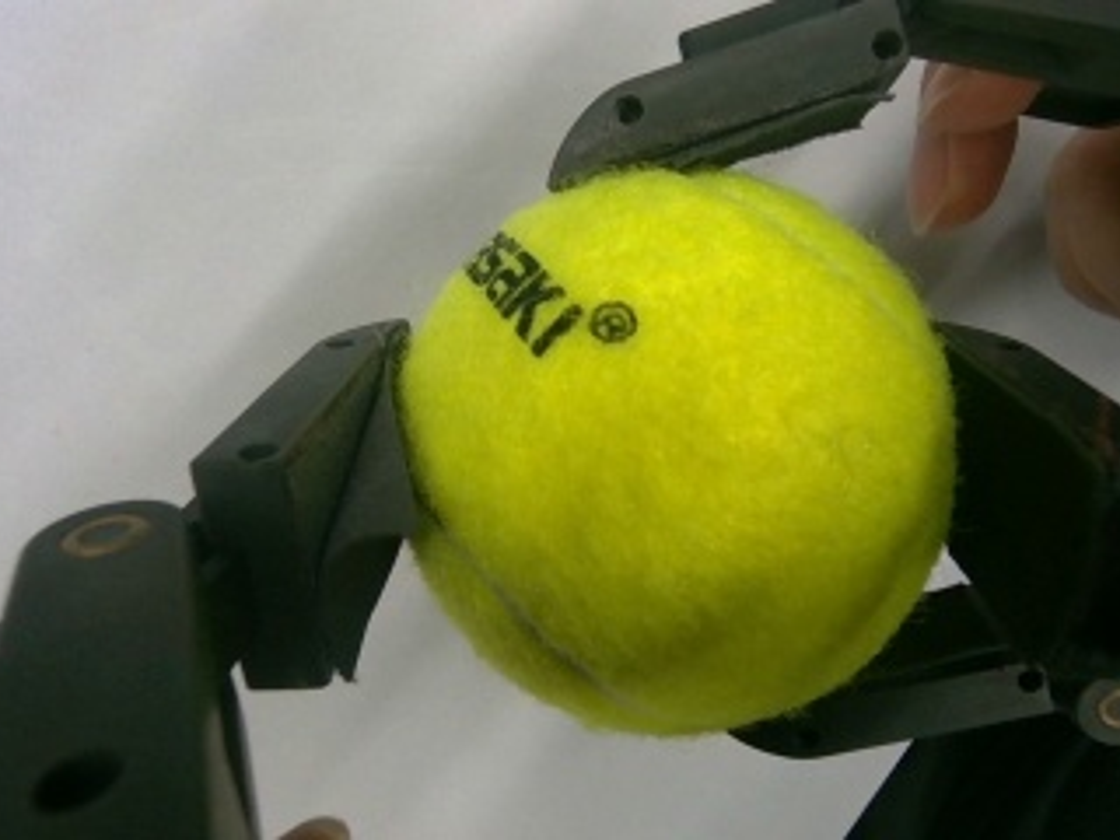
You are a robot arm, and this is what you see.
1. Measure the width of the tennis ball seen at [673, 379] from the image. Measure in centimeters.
4.8 cm.
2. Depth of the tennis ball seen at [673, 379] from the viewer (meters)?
0.059 m.
